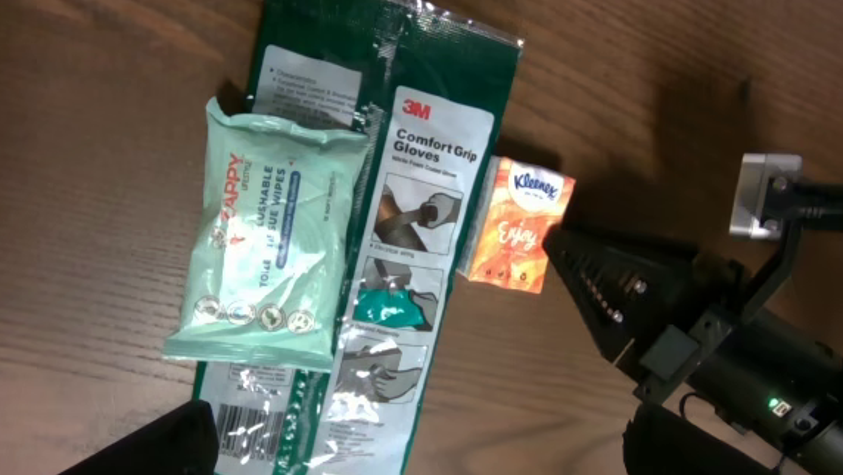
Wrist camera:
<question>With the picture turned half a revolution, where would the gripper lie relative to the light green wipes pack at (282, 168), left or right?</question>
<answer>left</answer>
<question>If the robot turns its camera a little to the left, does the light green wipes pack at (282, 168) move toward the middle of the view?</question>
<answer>yes</answer>
